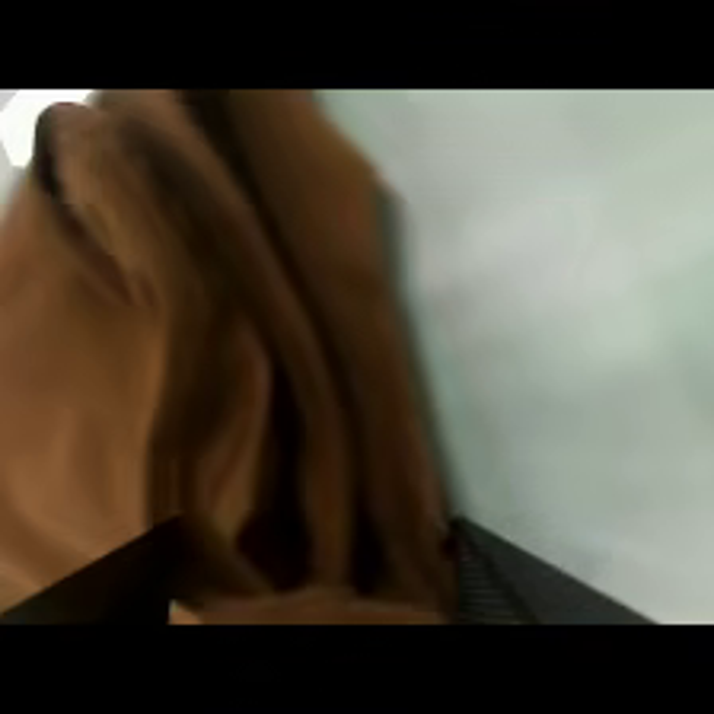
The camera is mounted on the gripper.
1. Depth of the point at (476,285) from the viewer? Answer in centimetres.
approx. 17.0cm
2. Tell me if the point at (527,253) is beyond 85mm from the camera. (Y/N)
Y
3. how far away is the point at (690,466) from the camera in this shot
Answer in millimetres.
approx. 149mm
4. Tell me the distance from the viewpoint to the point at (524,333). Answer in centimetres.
approx. 16.5cm
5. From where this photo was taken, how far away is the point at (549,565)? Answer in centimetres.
approx. 16.0cm
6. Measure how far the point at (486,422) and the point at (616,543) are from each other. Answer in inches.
approx. 1.6in
